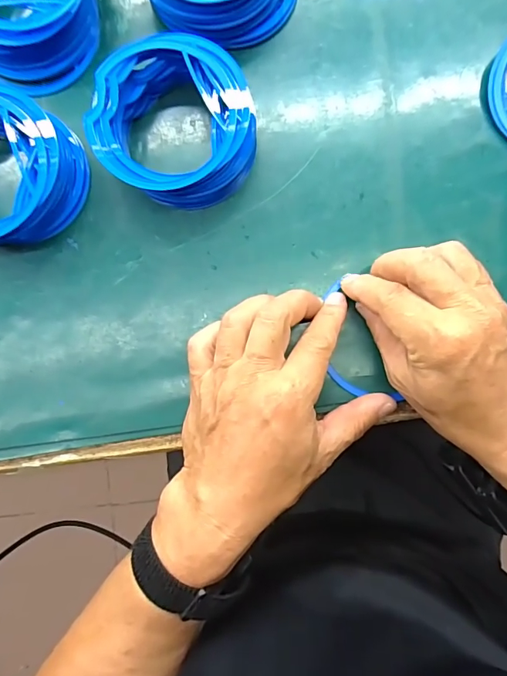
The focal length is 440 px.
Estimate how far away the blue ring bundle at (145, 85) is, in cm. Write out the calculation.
Edges: (169, 32), (169, 206)
Real span ≈ 11.5 cm
Span in the image = 206 - 32 = 174 px
Depth = focal length * real span / span in the image = 440 * 11.5 / 174 = 29.1 cm
